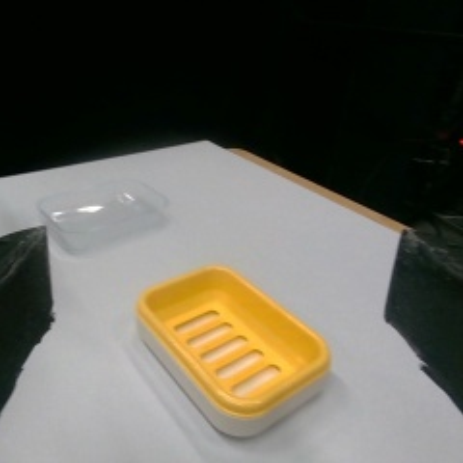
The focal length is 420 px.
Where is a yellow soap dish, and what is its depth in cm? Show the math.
Location: (242, 354)
Edges: (180, 276), (290, 410)
Apparent size = sqrt((290 - 180)^2 + (410 - 276)^2) = 173 px
Real size: about 13.1 cm
Depth = focal length * real size / apparent size = 420 * 13.1 / 173 = 31.8 cm
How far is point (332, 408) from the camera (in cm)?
28.4
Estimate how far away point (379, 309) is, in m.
0.375
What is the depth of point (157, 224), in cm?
49.2
